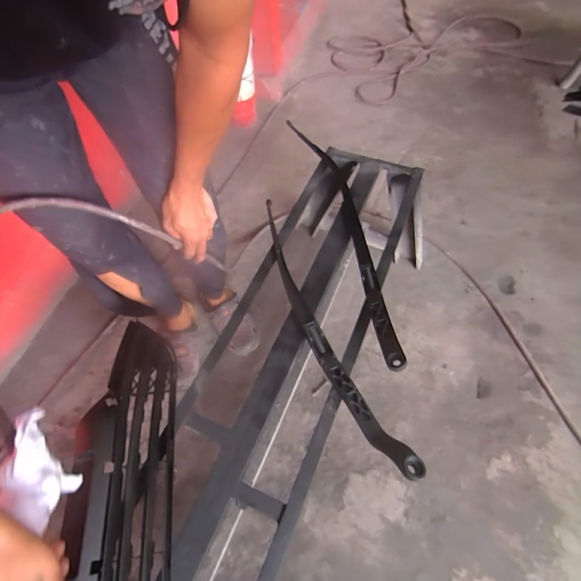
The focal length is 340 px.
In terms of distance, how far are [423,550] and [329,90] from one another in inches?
69.73

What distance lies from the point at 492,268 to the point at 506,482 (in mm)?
637

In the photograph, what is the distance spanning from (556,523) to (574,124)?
58.69 inches

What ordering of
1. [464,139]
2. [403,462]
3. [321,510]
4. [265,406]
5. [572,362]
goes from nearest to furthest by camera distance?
[403,462], [265,406], [321,510], [572,362], [464,139]

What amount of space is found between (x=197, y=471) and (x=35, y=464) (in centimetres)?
28.9

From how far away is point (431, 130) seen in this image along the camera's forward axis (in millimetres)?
1549

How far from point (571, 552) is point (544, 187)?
45.13 inches

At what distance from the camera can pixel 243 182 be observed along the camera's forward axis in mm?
1333

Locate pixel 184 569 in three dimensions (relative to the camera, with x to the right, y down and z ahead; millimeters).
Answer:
(-152, 400, 470)

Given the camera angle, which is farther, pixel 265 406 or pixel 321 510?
pixel 321 510

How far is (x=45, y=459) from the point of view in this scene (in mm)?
322

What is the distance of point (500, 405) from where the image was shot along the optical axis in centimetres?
90.4

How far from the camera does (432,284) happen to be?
44.07 inches

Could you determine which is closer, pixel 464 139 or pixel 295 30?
pixel 464 139

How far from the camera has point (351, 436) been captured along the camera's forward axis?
88.3 cm

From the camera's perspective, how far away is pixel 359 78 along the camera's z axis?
1.675 m

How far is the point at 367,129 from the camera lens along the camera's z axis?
152.1cm

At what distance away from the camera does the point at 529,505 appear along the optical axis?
79.6cm

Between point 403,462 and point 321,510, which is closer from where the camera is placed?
point 403,462

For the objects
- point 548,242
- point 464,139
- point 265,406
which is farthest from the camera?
point 464,139

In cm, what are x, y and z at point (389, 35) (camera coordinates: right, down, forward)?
(52.3, -134.5, 186.9)

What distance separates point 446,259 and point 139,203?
1079mm

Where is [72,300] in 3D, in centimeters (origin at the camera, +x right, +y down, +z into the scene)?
(-66.2, 3.2, 102.8)
